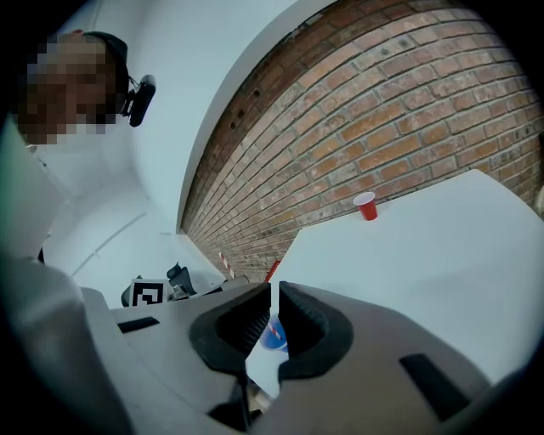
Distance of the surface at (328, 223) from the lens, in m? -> Depth: 0.576 m.
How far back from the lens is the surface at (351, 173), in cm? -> Depth: 43.6 cm.
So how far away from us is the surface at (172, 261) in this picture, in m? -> The surface at (172, 261) sits about 2.026 m away.
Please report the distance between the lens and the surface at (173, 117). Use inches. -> Maybe 20.2 in.
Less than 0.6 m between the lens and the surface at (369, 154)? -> Yes
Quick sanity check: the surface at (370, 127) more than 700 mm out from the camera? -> No
